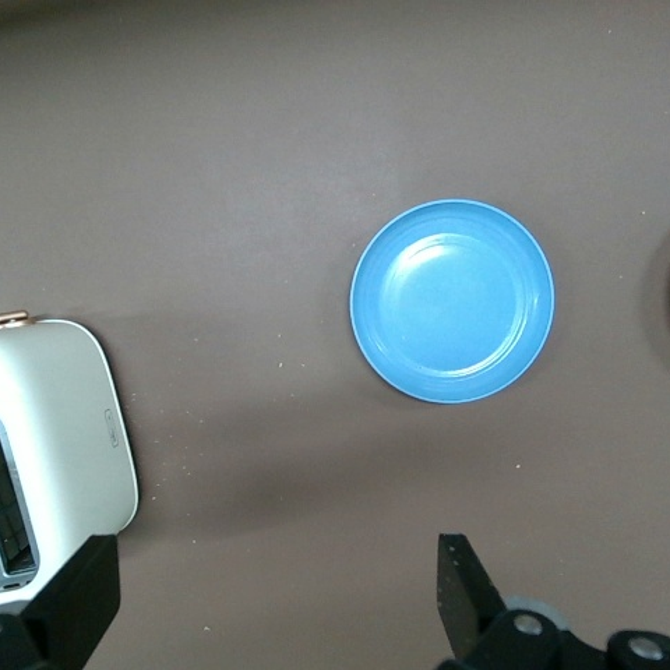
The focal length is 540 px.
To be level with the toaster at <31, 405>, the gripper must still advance 25 centimetres.
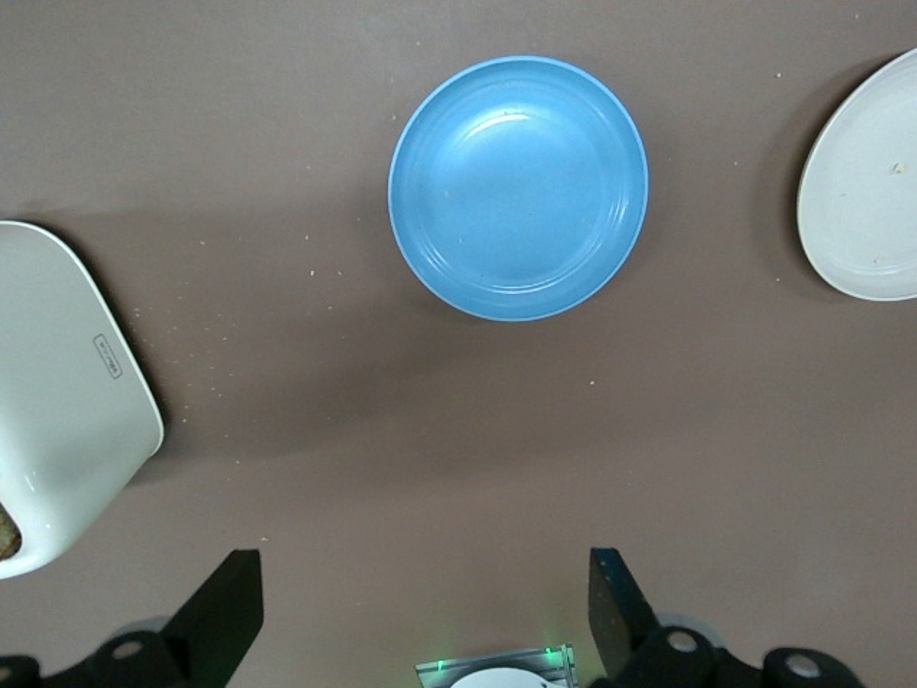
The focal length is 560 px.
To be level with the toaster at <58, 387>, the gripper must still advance 23 centimetres.
